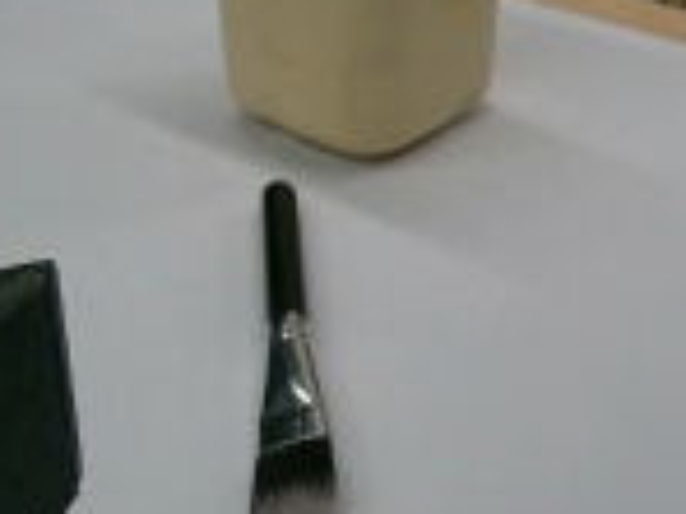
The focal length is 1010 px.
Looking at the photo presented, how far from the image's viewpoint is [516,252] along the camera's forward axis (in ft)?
1.011

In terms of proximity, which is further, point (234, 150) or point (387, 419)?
point (234, 150)

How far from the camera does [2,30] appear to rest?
46.5cm

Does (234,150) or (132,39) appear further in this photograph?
(132,39)

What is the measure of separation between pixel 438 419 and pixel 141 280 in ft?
0.339

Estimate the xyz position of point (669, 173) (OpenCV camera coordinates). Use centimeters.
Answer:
(11.6, -3.0, 34.6)

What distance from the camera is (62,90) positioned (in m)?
0.412

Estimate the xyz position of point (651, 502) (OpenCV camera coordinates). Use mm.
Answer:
(70, 56, 223)

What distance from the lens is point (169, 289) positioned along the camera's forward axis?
297mm

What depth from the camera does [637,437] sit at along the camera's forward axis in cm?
24.0

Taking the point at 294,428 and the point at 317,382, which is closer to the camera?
the point at 294,428

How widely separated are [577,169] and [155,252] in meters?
0.147

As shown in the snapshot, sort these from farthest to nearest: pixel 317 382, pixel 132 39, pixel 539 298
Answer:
pixel 132 39, pixel 539 298, pixel 317 382

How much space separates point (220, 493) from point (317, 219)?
11.7 centimetres

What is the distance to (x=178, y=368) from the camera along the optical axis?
0.268m

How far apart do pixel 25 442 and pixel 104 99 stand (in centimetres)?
33.2

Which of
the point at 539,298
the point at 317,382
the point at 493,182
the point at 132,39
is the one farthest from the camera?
the point at 132,39

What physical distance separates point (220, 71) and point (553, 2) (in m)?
0.218

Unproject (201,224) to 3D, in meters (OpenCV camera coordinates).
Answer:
(-0.044, -0.010, 0.326)

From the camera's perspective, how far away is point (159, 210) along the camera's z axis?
13.08 inches

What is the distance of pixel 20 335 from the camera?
85mm

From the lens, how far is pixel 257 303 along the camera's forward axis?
11.42 inches

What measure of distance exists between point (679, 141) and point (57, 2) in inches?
11.85
